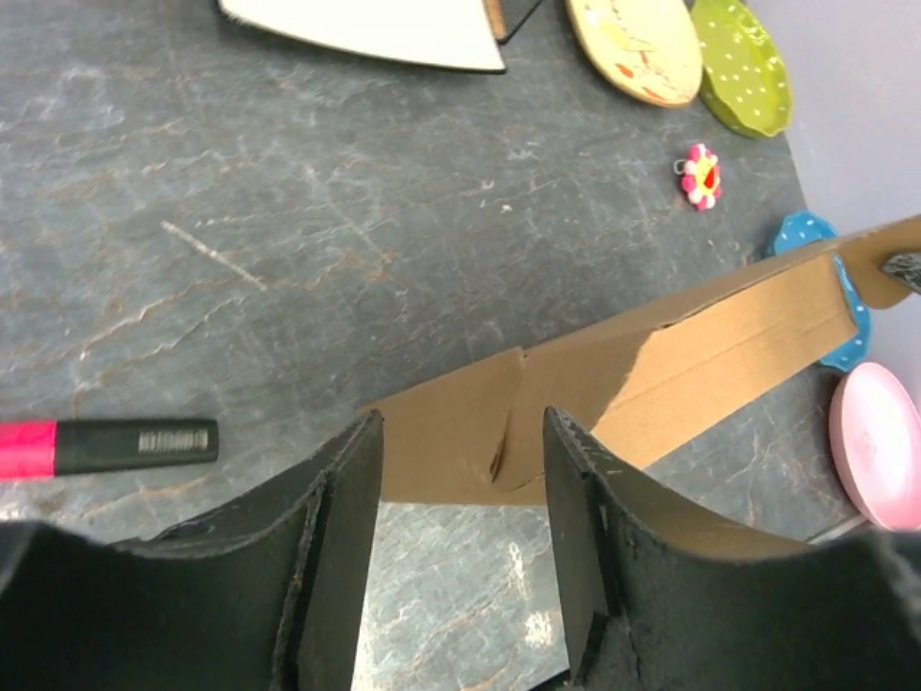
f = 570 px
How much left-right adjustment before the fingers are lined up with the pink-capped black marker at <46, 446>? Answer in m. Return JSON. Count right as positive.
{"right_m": -0.197}
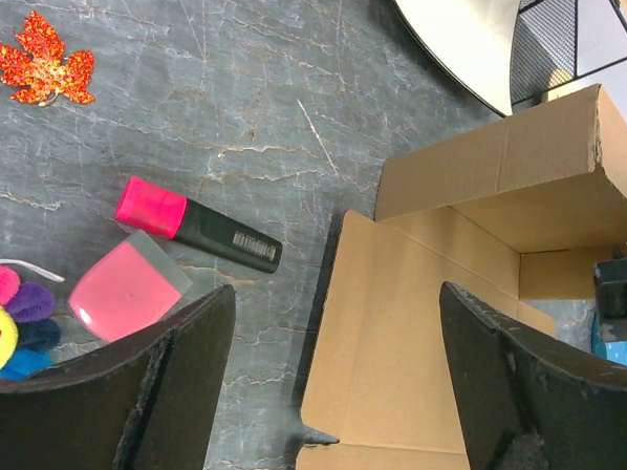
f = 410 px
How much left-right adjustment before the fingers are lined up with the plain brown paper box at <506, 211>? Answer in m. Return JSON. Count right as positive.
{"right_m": 0.170}
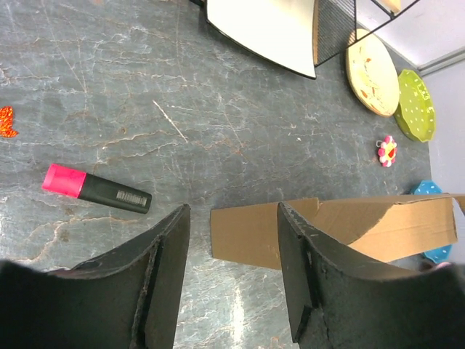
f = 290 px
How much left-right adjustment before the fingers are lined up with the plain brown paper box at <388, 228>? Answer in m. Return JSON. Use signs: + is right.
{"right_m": 0.148}
